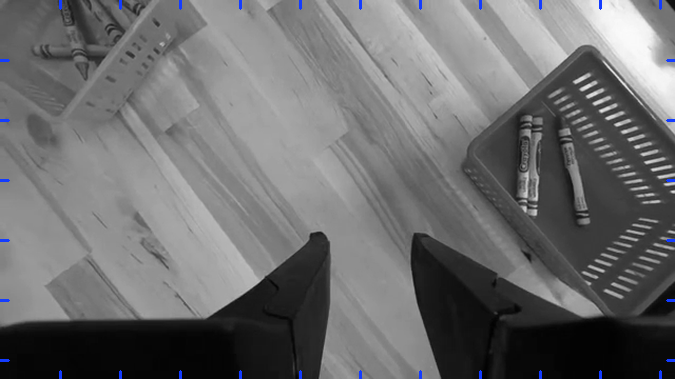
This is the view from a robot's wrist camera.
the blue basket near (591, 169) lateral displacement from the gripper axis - 188 millimeters to the right
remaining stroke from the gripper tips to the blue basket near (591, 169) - 167 millimeters
